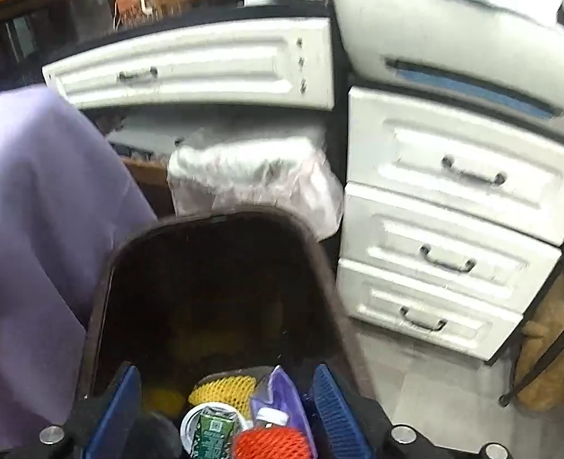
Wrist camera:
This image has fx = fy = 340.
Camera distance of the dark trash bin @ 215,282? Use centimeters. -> 39.4 cm
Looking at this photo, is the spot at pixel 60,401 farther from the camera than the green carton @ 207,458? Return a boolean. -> false
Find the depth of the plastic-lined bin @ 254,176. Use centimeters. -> 60.8 cm
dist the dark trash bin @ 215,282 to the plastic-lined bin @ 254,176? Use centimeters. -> 26.7 cm
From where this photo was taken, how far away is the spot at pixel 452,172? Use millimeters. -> 486 mm
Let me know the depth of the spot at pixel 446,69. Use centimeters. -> 38.7 cm
